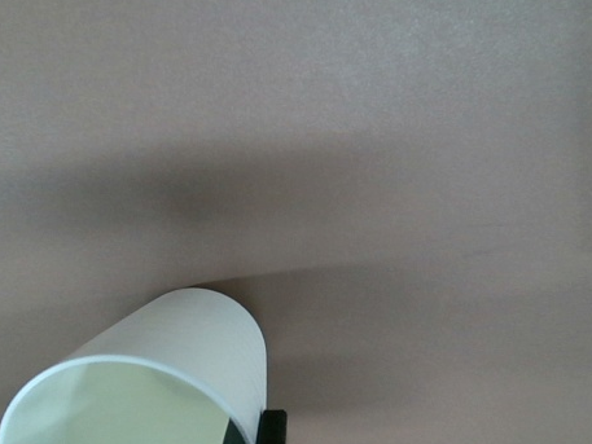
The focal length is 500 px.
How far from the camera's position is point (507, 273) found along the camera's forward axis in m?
0.20

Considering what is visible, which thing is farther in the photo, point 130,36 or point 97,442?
point 130,36

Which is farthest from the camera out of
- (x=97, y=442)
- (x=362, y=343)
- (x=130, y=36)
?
(x=362, y=343)

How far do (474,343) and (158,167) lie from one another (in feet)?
0.48

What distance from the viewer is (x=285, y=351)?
8.20 inches

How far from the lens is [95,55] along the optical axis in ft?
0.61

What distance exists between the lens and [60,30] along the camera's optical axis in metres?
0.18

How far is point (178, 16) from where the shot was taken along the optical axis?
183 millimetres

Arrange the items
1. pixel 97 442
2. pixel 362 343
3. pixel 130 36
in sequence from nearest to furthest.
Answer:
pixel 97 442, pixel 130 36, pixel 362 343

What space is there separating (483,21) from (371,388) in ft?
0.49

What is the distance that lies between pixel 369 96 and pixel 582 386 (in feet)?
0.50

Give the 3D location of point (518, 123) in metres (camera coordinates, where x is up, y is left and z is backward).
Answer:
(0.036, -0.082, -0.188)

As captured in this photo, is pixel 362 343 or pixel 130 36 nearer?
pixel 130 36

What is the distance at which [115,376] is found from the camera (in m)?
0.18

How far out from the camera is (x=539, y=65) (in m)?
0.18

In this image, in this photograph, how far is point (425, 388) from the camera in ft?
0.69

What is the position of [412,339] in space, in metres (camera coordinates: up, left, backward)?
(-0.049, -0.048, -0.206)

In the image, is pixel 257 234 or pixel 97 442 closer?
pixel 97 442

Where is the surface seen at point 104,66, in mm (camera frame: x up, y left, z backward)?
(57, 71, -186)

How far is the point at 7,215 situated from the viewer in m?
0.20

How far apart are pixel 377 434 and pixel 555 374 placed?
0.08 metres

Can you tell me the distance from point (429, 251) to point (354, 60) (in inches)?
3.08

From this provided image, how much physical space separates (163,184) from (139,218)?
1.7 centimetres
